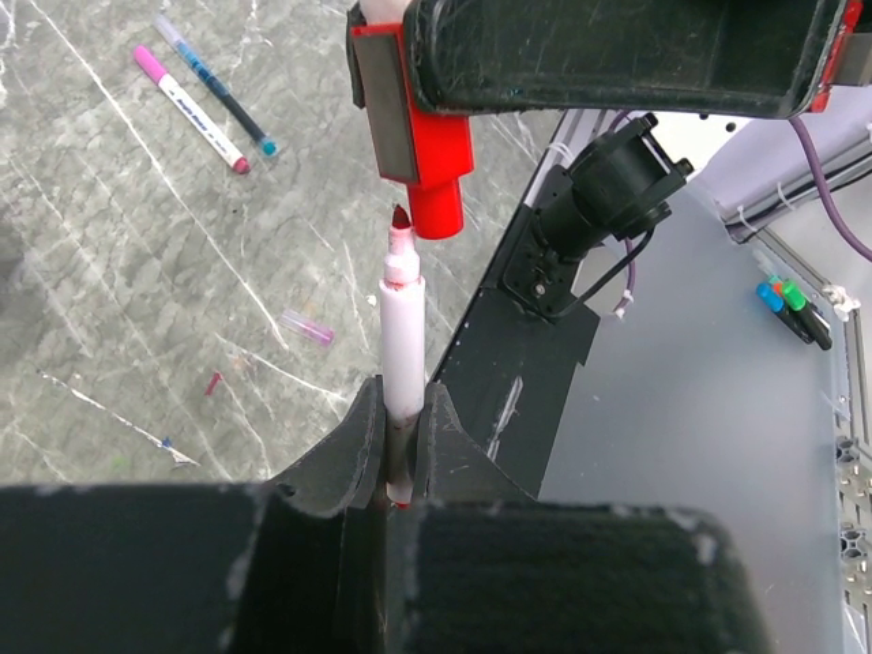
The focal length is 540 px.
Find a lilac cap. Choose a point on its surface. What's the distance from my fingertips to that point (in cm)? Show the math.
Where the fingertips would meet: at (412, 394), depth ~ 14.9 cm
Lilac cap: at (150, 64), depth ~ 40.4 cm
Ahead = object depth - fingertip depth = 40.4 - 14.9 = 25.5 cm
Right of the fingertips ~ -21.2 cm
Down from the fingertips ~ -22.2 cm
Distance = sqrt(ahead**2 + right**2 + down**2) = sqrt(25.5**2 + (-21.2)**2 + (-22.2)**2) = 39.9 cm
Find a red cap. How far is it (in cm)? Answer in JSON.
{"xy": [438, 205], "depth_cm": 8.7}
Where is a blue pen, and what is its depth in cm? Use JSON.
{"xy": [168, 30], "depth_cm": 42.9}
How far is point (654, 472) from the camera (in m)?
0.493
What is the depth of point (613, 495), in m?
0.460
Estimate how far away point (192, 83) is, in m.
0.425
